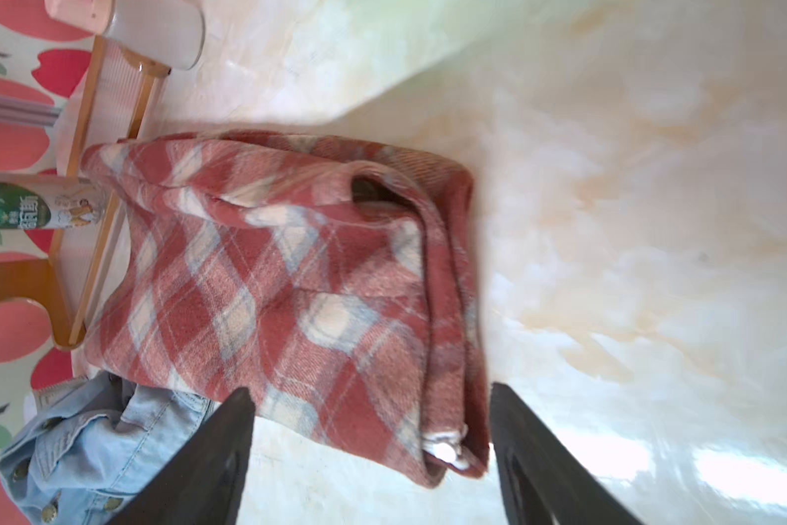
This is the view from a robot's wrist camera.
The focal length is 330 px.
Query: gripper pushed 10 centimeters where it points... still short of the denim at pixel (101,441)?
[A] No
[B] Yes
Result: B
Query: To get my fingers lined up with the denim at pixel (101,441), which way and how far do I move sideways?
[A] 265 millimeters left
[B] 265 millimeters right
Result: A
